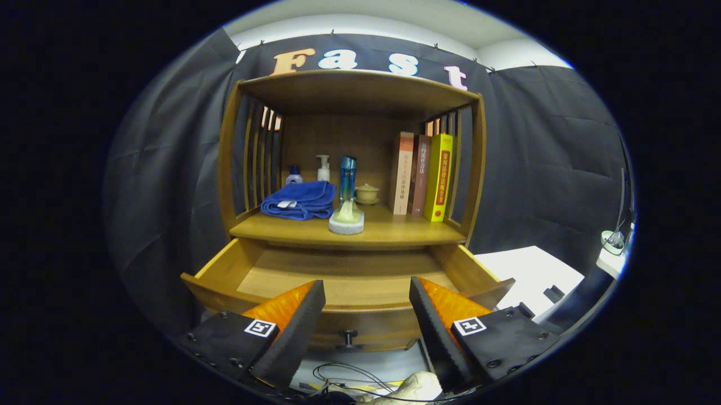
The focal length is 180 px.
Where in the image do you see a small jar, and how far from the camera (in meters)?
(367, 194), 0.605 meters

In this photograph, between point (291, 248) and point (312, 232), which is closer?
point (312, 232)

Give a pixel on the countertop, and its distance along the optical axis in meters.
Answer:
(389, 230), 0.402 meters

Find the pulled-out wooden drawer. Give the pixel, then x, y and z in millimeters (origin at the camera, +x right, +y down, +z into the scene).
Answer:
[343,284], at (-48, 189, 376)

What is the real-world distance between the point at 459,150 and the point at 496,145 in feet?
2.226

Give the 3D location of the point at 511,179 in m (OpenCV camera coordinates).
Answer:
(0.902, -0.219, 0.852)

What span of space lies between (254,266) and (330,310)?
1.045ft

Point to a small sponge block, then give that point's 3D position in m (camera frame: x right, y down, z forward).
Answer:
[346,220], at (-0.037, 0.024, 0.374)

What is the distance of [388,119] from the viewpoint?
0.610 m

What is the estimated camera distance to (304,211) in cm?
42.3

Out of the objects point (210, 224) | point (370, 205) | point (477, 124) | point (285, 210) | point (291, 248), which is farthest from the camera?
point (210, 224)

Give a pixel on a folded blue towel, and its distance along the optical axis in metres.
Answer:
[299, 201], 0.445 metres

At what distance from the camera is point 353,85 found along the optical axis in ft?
1.078

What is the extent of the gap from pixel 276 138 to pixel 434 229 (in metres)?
0.619

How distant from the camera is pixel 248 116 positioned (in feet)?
1.143

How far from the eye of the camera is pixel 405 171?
50.3cm

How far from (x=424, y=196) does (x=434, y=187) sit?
6.2 cm

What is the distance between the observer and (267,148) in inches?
19.49

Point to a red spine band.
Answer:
(444, 179)

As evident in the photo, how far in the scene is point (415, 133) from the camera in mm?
630

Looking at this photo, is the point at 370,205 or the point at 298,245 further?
the point at 370,205

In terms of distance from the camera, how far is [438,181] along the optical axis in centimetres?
45.6

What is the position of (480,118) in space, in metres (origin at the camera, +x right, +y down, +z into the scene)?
(0.247, -0.225, 0.291)
